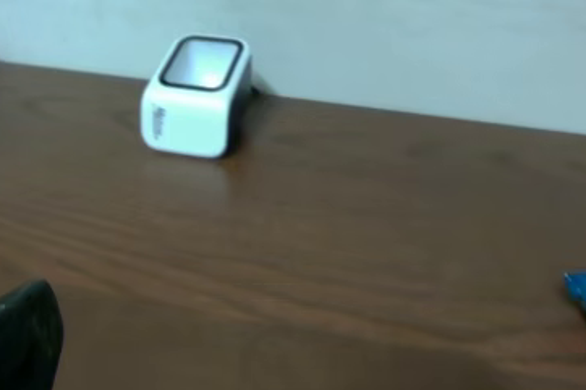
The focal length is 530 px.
Would moving the gripper 20 centimeters in its pointing direction leave it still before the small white box-shaped scanner?
1) Yes
2) No
-> 1) Yes
How far does the small white box-shaped scanner sit to either side of the jaws?
1) left 11.2 centimeters
2) right 11.2 centimeters
-> 1) left 11.2 centimeters
